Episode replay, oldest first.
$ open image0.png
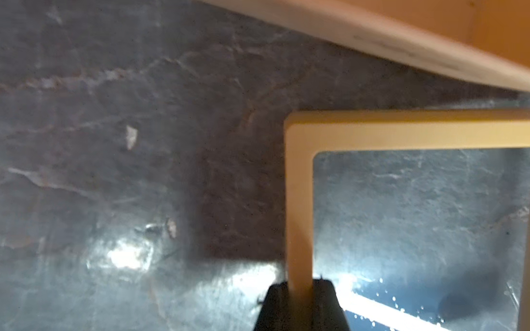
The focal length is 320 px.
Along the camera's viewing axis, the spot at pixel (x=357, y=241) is 0.116 meters out.
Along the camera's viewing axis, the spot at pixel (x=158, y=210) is 0.106 meters out.
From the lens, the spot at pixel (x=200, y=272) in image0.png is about 0.114 meters away.
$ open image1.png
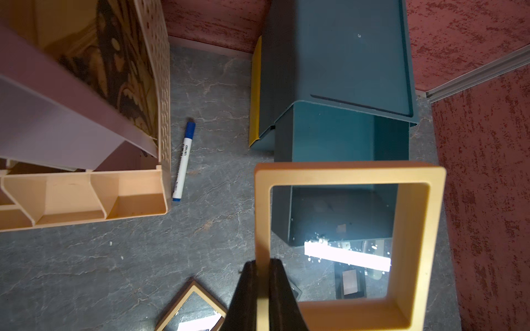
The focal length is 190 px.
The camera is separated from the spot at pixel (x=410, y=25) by 0.400 meters.
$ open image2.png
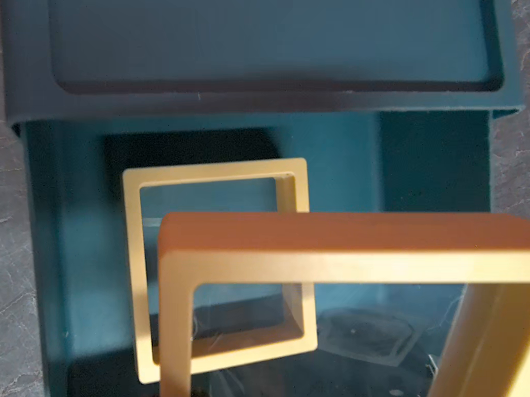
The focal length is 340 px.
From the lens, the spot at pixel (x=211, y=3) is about 0.110 meters away.
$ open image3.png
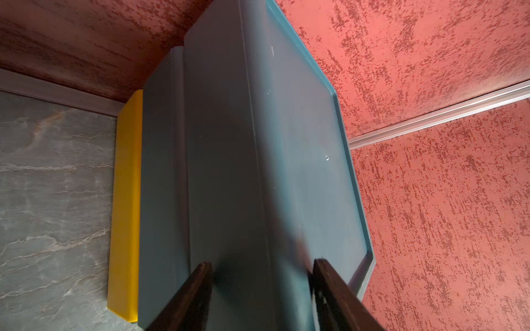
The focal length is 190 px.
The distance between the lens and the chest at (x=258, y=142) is 0.088 meters.
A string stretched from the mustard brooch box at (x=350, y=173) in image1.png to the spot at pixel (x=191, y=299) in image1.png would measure 0.381 meters.
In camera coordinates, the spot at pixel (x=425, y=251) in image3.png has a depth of 0.569 meters.
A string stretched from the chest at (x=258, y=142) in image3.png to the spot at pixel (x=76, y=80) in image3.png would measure 0.267 meters.
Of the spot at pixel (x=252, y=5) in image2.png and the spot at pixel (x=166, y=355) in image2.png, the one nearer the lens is the spot at pixel (x=166, y=355) in image2.png.
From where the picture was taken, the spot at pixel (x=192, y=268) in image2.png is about 0.067 meters away.
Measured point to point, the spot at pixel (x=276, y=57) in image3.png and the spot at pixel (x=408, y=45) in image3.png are 0.251 meters apart.
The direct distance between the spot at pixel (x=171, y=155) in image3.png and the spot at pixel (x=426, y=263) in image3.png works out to 0.769 meters.
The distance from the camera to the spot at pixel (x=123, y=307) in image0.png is 0.115 meters.
